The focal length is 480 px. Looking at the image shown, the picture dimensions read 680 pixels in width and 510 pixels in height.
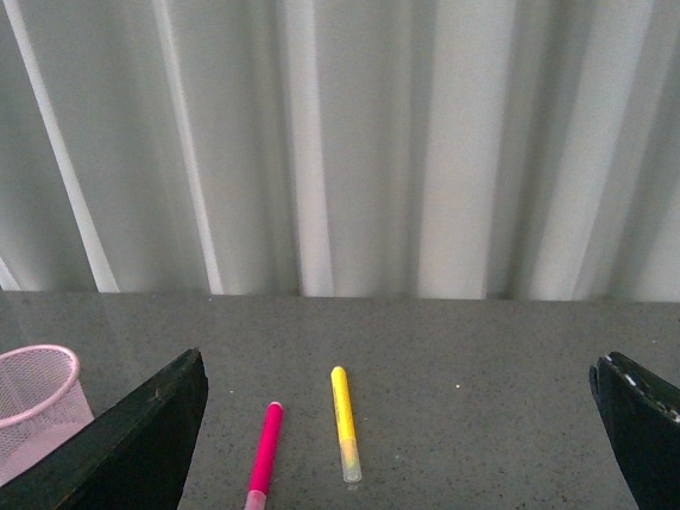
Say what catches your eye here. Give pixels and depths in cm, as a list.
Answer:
- pink pen (264, 455): 41.5 cm
- cup (26, 425): 35.1 cm
- yellow marker (344, 420): 44.3 cm

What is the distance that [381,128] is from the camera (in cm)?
56.0

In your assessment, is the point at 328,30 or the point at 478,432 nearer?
the point at 478,432

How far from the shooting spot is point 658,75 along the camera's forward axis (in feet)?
1.658

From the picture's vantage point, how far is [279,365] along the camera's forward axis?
1.757ft

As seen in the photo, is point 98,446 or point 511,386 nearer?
point 98,446

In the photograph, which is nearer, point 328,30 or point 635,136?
point 328,30

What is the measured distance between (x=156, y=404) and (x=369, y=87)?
50.0 cm

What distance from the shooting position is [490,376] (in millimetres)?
507

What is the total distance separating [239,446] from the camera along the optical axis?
43.7 centimetres

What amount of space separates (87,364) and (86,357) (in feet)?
0.046

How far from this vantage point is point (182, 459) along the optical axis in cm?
8.9

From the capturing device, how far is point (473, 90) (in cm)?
51.0

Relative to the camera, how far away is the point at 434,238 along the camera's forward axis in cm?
60.9

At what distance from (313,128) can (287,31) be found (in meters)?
0.105

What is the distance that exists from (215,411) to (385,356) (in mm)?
194

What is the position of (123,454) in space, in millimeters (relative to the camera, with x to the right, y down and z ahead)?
(-32, 30, 71)

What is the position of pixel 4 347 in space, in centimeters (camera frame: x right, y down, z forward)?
(-40.8, 11.3, 58.0)
